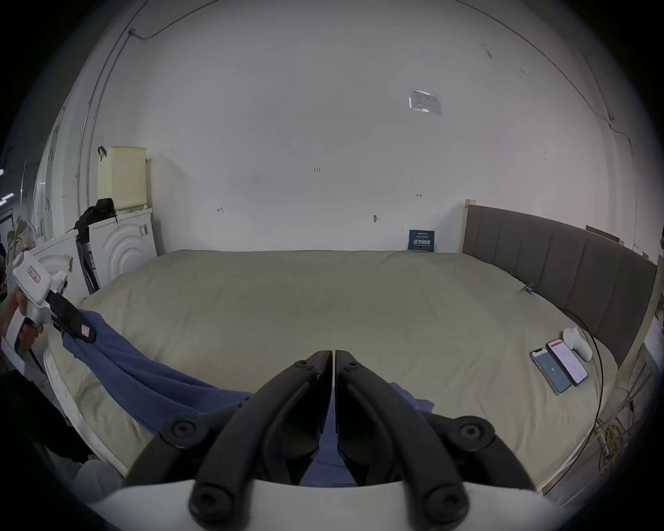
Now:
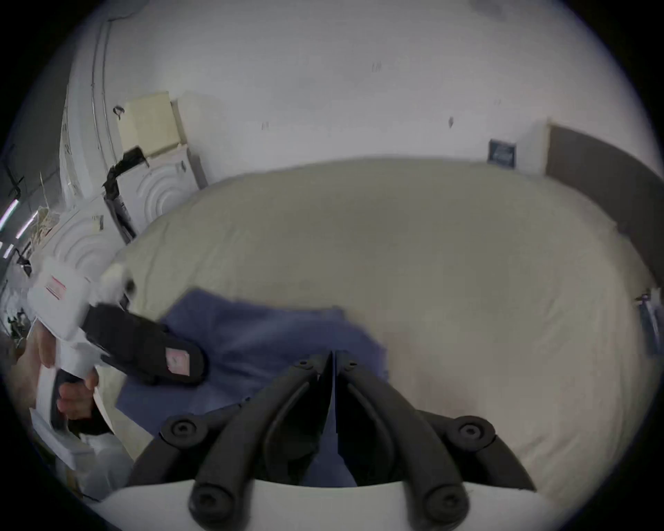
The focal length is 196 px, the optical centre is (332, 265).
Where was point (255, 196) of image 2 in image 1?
[205, 286]
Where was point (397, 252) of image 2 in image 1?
[290, 350]
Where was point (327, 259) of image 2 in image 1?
[248, 353]
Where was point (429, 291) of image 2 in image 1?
hidden
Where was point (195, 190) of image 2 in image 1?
[154, 255]
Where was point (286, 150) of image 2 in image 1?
[236, 235]
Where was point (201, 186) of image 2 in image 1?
[159, 253]
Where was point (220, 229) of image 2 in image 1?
[178, 314]
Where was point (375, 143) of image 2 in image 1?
[310, 237]
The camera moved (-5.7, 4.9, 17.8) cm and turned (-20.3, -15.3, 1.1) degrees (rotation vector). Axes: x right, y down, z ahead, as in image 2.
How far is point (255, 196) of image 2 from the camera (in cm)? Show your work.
Match in image 1: (205, 286)
Lens distortion: too large to triangulate
Estimated depth ~ 54.5 cm
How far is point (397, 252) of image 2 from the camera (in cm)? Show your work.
Match in image 1: (290, 350)
Lens distortion: too large to triangulate
Estimated depth ~ 23.6 cm
